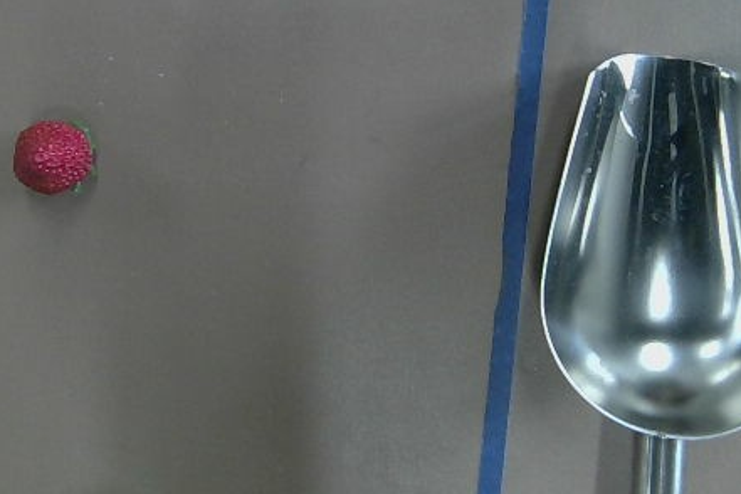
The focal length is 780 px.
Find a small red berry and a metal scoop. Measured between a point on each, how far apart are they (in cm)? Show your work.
Small red berry: pixel (54, 150), depth ≈ 32.2 cm
Metal scoop: pixel (672, 288), depth ≈ 30.6 cm
Gap in the image plane ≈ 25.5 cm
Depth gap = 32.2 - 30.6 = 1.6 cm
Total distance = sqrt(gap in the image plane^2 + depth gap^2) = sqrt(25.5^2 + 1.6^2) = 25.6 cm
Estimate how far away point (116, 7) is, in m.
0.337
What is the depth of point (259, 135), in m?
0.336
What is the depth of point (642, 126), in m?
0.314
